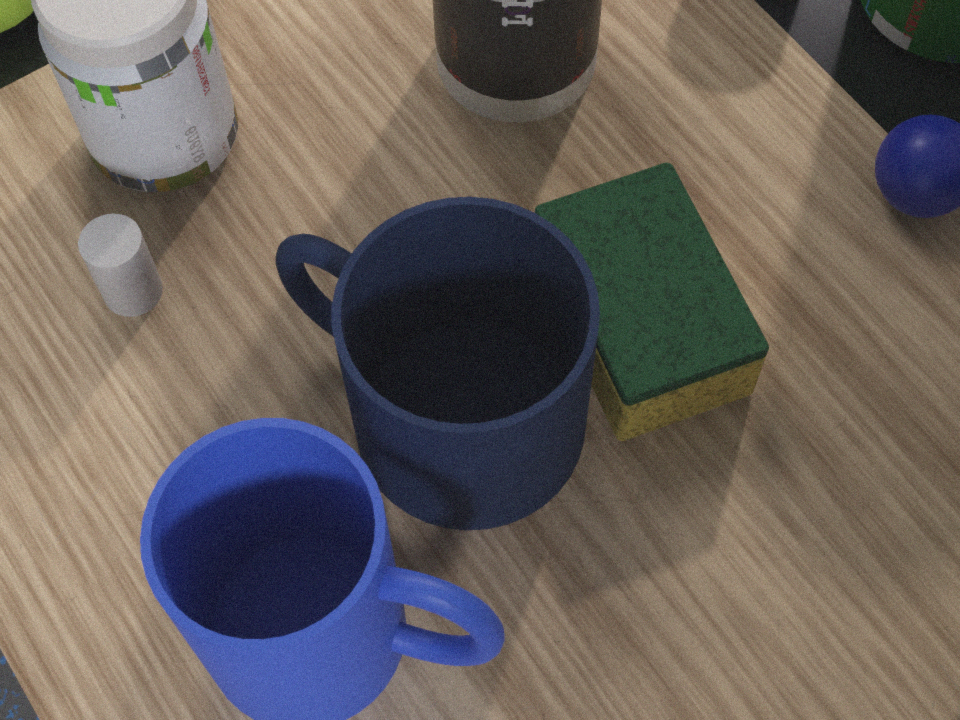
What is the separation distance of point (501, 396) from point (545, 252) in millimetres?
73

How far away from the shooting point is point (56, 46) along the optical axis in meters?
0.514

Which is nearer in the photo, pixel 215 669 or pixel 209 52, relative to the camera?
pixel 215 669

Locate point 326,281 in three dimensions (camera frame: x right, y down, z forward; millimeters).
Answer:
(-60, -31, 568)

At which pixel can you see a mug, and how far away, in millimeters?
[459, 354], 548 millimeters

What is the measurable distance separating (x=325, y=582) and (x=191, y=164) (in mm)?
178

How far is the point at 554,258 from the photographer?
0.486m

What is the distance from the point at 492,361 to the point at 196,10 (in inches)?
6.65

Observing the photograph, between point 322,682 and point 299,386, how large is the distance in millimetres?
139

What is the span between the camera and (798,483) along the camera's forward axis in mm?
528

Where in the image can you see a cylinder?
(120,264)

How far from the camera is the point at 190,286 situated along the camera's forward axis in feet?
1.864

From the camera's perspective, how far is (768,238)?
574mm

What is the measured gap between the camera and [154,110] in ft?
1.757

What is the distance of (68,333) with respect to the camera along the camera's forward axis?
1.835 feet

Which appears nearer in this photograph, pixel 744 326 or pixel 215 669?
pixel 215 669

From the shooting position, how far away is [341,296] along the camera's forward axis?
0.465 meters

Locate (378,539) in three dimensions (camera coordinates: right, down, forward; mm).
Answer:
(-29, 51, 413)

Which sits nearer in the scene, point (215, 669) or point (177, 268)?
point (215, 669)
